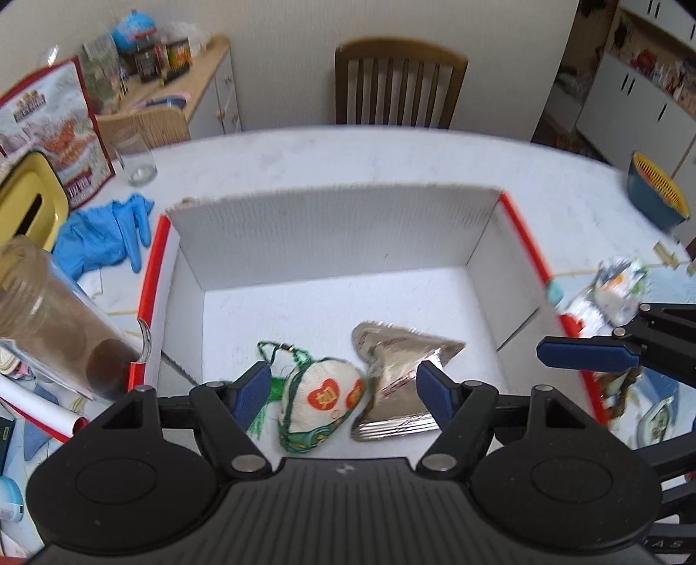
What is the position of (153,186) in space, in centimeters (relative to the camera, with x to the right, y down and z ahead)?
(-27.6, -14.8, 39.6)

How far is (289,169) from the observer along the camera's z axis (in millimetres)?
415

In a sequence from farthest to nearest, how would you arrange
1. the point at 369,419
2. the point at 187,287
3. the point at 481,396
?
the point at 187,287
the point at 369,419
the point at 481,396

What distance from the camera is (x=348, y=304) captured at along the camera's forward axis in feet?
1.001

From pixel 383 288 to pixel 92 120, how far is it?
1.528 ft

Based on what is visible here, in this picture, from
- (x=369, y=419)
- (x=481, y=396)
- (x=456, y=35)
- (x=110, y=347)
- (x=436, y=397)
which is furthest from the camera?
(x=456, y=35)

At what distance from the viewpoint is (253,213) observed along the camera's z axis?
0.238m

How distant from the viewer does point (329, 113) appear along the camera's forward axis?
42.30 inches

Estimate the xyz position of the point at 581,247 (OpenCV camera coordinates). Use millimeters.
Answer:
(340, -60, 372)

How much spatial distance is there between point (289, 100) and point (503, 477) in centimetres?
120.8

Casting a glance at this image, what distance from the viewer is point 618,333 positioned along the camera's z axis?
12.8cm

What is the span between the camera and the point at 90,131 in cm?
31.9

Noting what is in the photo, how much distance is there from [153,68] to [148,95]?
0.140 metres

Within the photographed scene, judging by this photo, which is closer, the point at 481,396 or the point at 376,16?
the point at 481,396

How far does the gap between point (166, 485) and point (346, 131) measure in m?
0.519

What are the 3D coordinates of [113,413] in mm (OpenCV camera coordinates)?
(-66, 36, 71)

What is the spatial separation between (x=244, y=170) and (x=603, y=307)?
49.8cm

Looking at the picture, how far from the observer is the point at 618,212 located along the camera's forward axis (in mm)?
436

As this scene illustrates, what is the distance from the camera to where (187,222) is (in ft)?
0.746

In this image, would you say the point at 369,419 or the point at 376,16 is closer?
the point at 369,419

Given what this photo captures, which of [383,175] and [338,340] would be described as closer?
[338,340]

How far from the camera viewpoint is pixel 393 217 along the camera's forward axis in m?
0.268

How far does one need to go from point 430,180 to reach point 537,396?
0.386 meters
